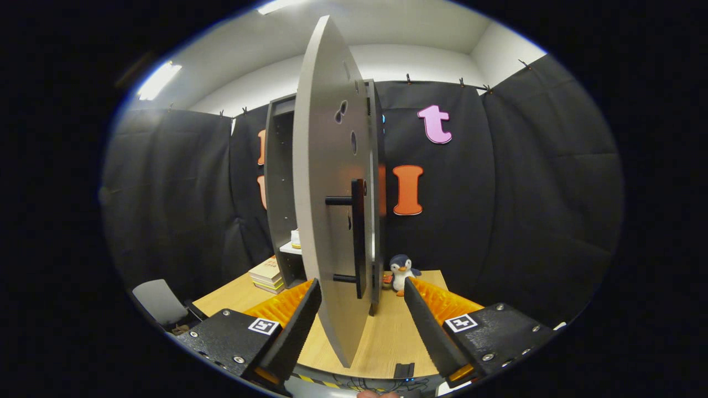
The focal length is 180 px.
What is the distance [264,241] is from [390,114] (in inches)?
47.26

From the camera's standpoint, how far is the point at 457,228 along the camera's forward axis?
2.827ft

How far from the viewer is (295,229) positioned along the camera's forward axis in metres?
0.686

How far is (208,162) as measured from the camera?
0.909 meters

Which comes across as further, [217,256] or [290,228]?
[217,256]

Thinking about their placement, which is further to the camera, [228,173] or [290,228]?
[228,173]

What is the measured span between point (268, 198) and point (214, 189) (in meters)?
0.817

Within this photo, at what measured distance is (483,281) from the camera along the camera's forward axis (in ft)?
2.772

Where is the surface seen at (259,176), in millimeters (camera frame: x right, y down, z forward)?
(-647, -222, 1042)

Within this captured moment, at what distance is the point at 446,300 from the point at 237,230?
1.328 meters

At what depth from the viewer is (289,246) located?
594 millimetres

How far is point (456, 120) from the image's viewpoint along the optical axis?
0.776 metres

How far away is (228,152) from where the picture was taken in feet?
3.465

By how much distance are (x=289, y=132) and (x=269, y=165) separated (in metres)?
0.196

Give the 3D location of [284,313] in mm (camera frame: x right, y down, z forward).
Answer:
(-47, 78, 89)

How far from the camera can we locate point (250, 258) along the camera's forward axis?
109.7 cm

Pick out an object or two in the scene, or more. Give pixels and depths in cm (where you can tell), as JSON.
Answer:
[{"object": "penguin toy", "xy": [402, 271], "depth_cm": 68.8}, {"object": "tabletop", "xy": [392, 331], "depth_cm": 45.9}, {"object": "shoe cabinet", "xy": [279, 182], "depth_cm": 59.9}, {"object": "swung-open grey cabinet door", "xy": [323, 193]}]

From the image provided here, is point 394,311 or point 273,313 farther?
point 394,311
